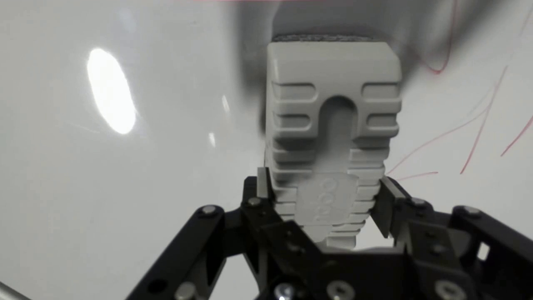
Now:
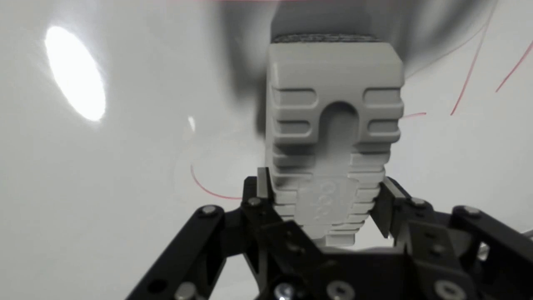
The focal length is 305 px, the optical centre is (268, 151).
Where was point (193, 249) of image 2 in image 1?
on the gripper
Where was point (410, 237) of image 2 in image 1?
on the gripper
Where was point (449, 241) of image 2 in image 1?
on the gripper
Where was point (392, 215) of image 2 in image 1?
on the gripper
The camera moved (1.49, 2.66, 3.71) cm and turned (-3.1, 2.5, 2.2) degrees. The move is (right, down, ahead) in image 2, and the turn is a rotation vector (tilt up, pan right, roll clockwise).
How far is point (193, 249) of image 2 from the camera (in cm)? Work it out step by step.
In image 1: it moves with the camera, so can't triangulate
Depth by eye: about 10.0 cm
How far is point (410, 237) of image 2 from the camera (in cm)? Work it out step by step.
In image 1: it moves with the camera, so can't triangulate
Depth by eye: about 9.8 cm
